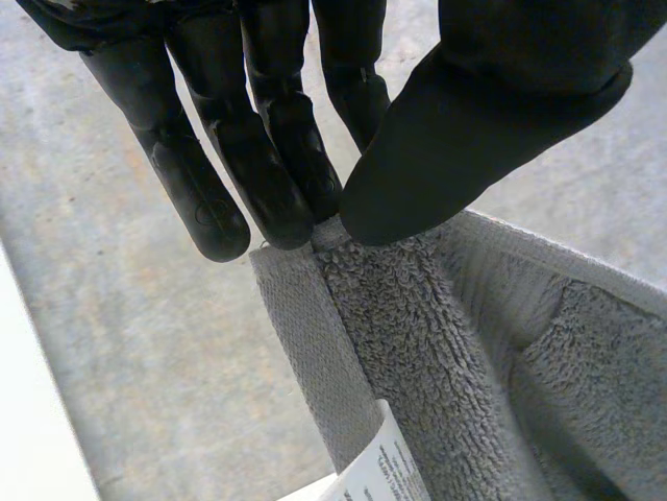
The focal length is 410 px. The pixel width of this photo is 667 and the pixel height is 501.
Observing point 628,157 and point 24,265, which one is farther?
point 628,157

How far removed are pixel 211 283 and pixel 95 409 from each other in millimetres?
257

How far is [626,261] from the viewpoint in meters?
0.783

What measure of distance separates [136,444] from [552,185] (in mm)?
845

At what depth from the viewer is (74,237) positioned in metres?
0.631

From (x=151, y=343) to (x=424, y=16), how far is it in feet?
2.435

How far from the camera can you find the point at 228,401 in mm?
652

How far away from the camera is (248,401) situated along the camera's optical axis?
0.657 meters

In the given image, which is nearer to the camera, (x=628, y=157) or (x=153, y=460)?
(x=153, y=460)

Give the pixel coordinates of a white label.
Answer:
[381,475]

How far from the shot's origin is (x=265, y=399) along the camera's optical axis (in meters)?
0.662

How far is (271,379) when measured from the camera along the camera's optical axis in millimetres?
665

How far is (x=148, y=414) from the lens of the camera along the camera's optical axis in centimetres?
63.2

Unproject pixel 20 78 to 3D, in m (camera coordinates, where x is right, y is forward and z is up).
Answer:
(-0.491, 0.634, 0.274)

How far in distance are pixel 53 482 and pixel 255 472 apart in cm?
27.5

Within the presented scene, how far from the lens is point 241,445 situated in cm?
65.1

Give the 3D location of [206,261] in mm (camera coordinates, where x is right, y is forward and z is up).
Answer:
(-206, 659, -12)
